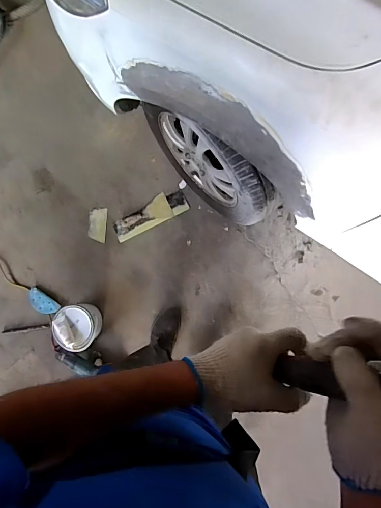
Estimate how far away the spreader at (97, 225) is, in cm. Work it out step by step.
Edges: (101, 207), (99, 243)
Real span ≈ 14.2 cm
Apparent span = √((101 - 99)² + (243 - 207)²) = 36 px
Focal length ≈ 350 px
Depth = focal length · real span / apparent span = 350 · 14.2 / 36 = 138.1 cm
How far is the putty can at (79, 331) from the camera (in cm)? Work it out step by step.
Edges: (50, 328), (102, 328)
Real span ≈ 19.0 cm
Apparent span = 102 - 50 = 52 px
Depth = focal length · real span / apparent span = 350 · 19.0 / 52 = 127.9 cm
